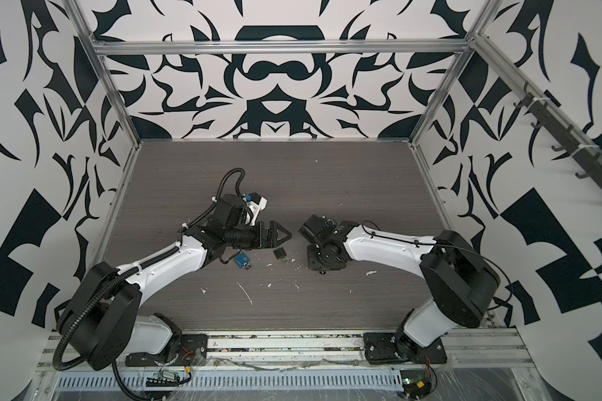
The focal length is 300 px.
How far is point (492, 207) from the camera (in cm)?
86.8
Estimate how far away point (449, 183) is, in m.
1.078
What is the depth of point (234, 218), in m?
0.686
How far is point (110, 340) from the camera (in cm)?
42.5
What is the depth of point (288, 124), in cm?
123.4
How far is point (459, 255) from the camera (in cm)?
50.5
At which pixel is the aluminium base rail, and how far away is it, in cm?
(224, 350), 76.7 cm
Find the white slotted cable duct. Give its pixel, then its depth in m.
(199, 380), 0.718 m
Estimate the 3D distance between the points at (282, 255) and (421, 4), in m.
0.863
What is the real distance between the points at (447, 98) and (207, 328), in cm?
112.3
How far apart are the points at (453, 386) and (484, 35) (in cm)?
97.7
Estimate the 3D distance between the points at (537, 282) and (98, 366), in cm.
94.3
